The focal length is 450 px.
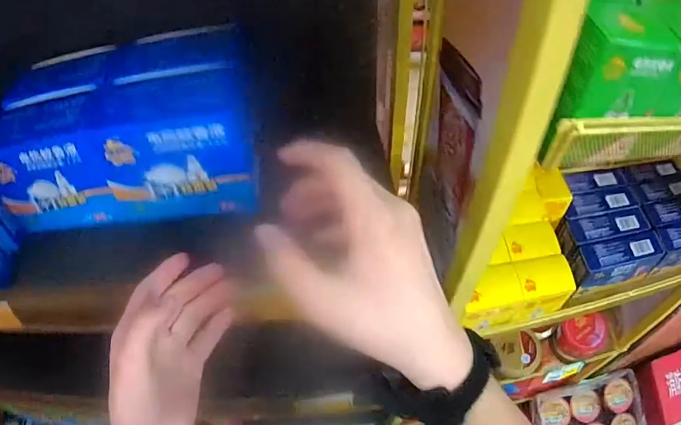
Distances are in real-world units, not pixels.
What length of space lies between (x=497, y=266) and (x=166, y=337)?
33.3 cm

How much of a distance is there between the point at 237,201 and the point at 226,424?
0.714m

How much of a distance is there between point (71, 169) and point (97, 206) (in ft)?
0.167

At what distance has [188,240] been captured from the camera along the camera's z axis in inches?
16.27

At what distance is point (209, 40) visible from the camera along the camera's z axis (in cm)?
39.1

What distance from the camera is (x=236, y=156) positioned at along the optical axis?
1.161ft

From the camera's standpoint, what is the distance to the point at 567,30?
184mm

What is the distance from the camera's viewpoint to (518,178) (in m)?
0.268

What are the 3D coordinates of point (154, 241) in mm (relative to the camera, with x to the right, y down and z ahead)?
(-179, 29, 409)

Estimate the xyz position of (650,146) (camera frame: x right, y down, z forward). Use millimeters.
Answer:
(224, -45, 267)

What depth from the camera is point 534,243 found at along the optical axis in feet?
1.542

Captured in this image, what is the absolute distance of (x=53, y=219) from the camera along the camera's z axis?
37.9 cm

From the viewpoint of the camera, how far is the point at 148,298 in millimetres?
304

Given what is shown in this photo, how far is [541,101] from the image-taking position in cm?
22.0

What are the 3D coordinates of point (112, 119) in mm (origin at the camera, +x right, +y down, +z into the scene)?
(-187, -75, 331)
